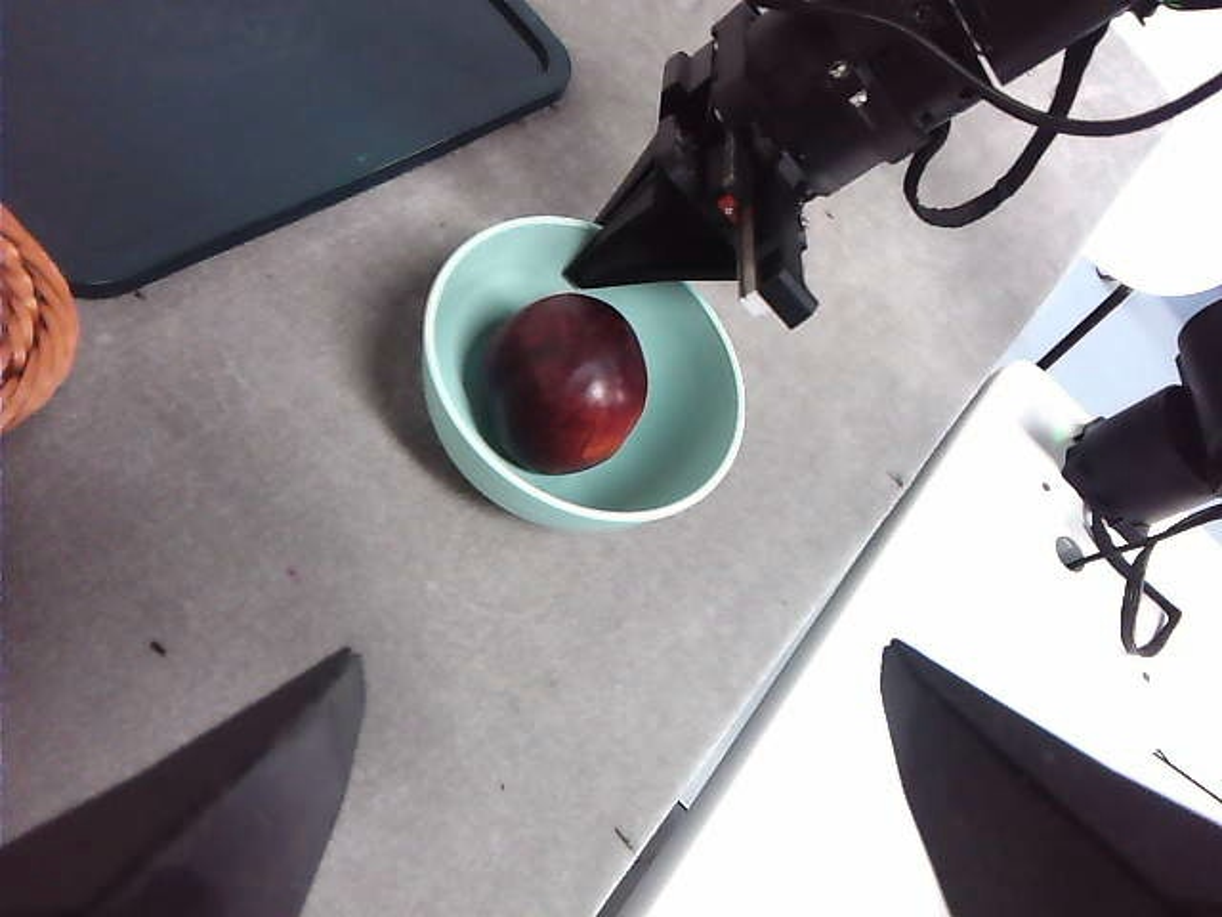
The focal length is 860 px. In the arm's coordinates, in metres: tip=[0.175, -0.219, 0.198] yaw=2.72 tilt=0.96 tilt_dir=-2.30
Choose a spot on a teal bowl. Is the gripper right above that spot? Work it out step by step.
Teal bowl: pixel (692, 409)
Going straight down, the gripper lands at: (401, 837)
Gap right in the image ≈ 0.087 m
Gap up in the image ≈ 0.155 m
Image right, in the arm's axes = (cos(yaw), sin(yaw)) = (cos(2.72), sin(2.72)) = (-0.912, 0.409)
Image up, in the arm's axes = (-sin(yaw), cos(yaw)) = (-0.409, -0.912)
Move = gap right × image right + gap up × image up = 0.087 × (-0.912, 0.409) + 0.155 × (-0.409, -0.912) = (-0.143, -0.106) m
Goal = tip + move = (0.175, -0.219) + (-0.143, -0.106) = (0.032, -0.325) m
Length of the move = √((-0.143)² + (-0.106)²) = 0.178 m
Lined up (within 0.02 m)? 0.178 ≥ 0.02, so no
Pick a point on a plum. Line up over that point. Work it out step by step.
Plum: pixel (564, 383)
Going straight down, the gripper lands at: (401, 837)
Gap right in the image ≈ 0.026 m
Gap up in the image ≈ 0.137 m
Image right, in the arm's axes = (cos(yaw), sin(yaw)) = (cos(2.72), sin(2.72)) = (-0.912, 0.409)
Image up, in the arm's axes = (-sin(yaw), cos(yaw)) = (-0.409, -0.912)
Move = gap right × image right + gap up × image up = 0.026 × (-0.912, 0.409) + 0.137 × (-0.409, -0.912) = (-0.080, -0.114) m
Goal = tip + move = (0.175, -0.219) + (-0.080, -0.114) = (0.095, -0.333) m
Length of the move = √((-0.080)² + (-0.114)²) = 0.139 m
Already lined up (within 0.02 m)? 0.139 ≥ 0.02, so no
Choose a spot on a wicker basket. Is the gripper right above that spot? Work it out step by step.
Wicker basket: pixel (25, 316)
Going straight down, the gripper lands at: (401, 837)
Gap right in the image ≈ -0.120 m
Gap up in the image ≈ 0.106 m
Image right, in the arm's axes = (cos(yaw), sin(yaw)) = (cos(2.72), sin(2.72)) = (-0.912, 0.409)
Image up, in the arm's axes = (-sin(yaw), cos(yaw)) = (-0.409, -0.912)
Move = gap right × image right + gap up × image up = -0.120 × (-0.912, 0.409) + 0.106 × (-0.409, -0.912) = (0.066, -0.146) m
Goal = tip + move = (0.175, -0.219) + (0.066, -0.146) = (0.241, -0.365) m
Length of the move = √(0.066² + (-0.146)²) = 0.160 m
Lined up (within 0.02 m)? 0.160 ≥ 0.02, so no
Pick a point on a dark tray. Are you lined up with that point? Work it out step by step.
Dark tray: pixel (230, 134)
Going straight down, the gripper lands at: (401, 837)
Gap right in the image ≈ -0.100 m
Gap up in the image ≈ 0.242 m
Image right, in the arm's axes = (cos(yaw), sin(yaw)) = (cos(2.72), sin(2.72)) = (-0.912, 0.409)
Image up, in the arm's axes = (-sin(yaw), cos(yaw)) = (-0.409, -0.912)
Move = gap right × image right + gap up × image up = -0.100 × (-0.912, 0.409) + 0.242 × (-0.409, -0.912) = (-0.008, -0.262) m
Goal = tip + move = (0.175, -0.219) + (-0.008, -0.262) = (0.167, -0.481) m
Length of the move = √((-0.008)² + (-0.262)²) = 0.262 m
Lined up (within 0.02 m)? 0.262 ≥ 0.02, so no
